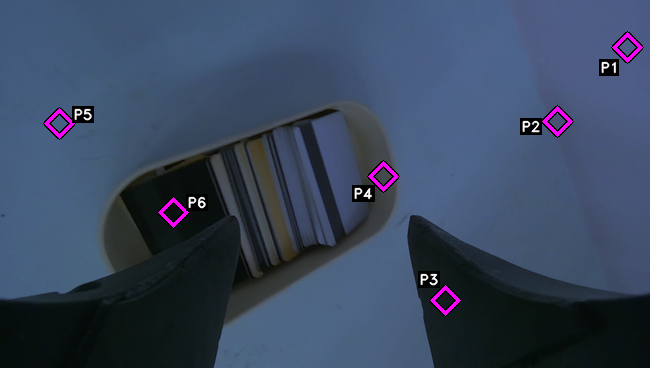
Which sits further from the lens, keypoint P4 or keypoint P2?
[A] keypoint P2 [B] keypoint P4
[A]
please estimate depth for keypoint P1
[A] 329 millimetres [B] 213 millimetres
[A]
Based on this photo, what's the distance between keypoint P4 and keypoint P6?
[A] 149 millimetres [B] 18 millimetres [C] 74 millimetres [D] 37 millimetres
[A]
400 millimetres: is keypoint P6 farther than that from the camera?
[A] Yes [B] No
[B]
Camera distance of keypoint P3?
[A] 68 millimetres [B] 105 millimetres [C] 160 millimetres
[B]
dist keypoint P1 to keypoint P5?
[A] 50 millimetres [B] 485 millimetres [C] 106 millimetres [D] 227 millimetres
[B]
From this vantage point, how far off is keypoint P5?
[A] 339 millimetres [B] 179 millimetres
[B]
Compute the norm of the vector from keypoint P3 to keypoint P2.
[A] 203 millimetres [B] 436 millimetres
[B]
